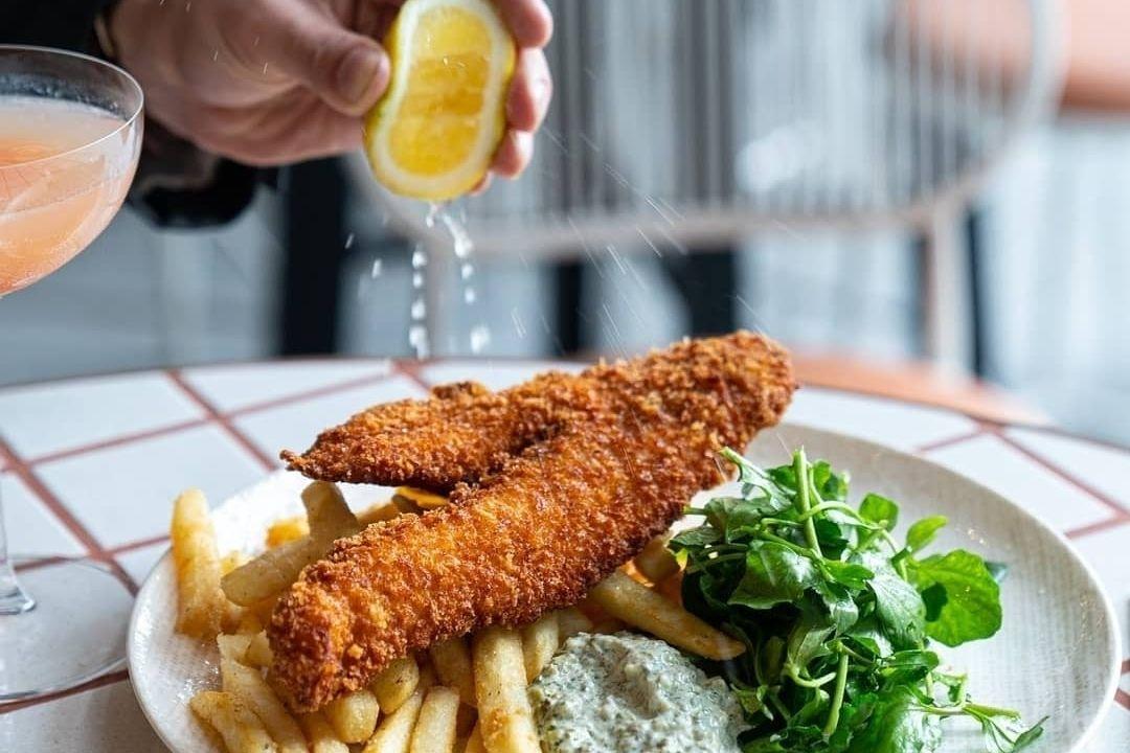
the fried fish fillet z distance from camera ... 25.6in
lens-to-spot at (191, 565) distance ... 26.2in
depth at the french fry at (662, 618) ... 25.2in
